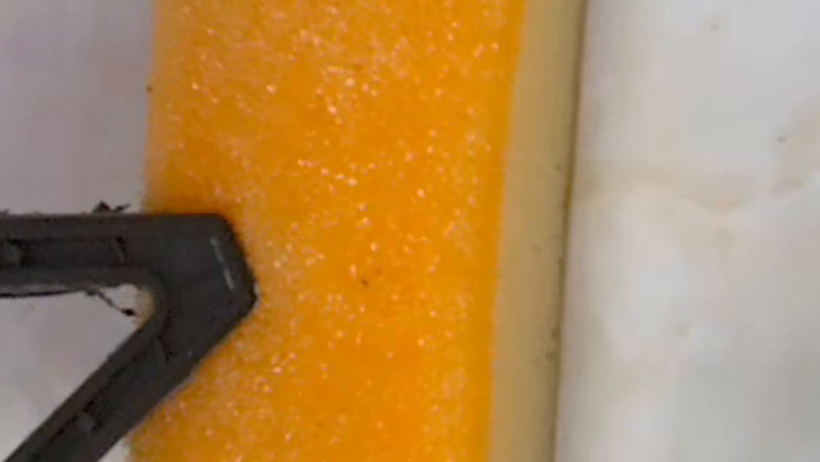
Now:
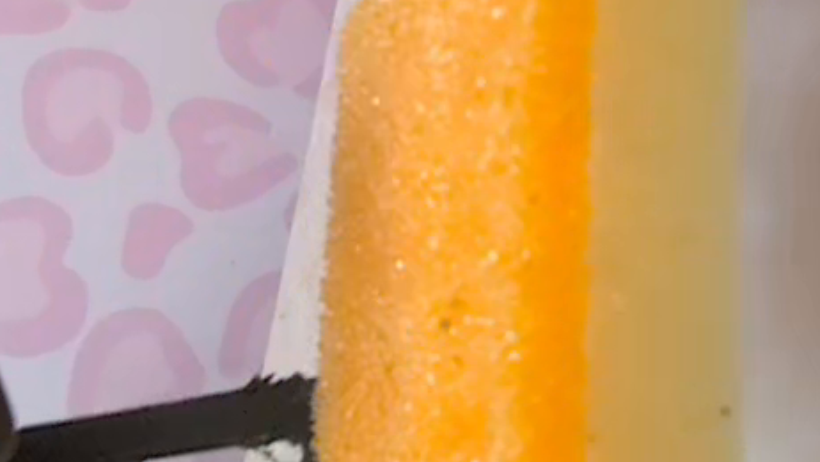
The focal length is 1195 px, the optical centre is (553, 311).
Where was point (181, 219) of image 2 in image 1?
out of view
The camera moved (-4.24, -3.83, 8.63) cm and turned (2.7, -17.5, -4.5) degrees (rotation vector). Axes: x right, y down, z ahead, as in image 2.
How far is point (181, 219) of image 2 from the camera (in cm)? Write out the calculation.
In image 1: out of view, so can't triangulate
Depth ≈ 60.1 cm
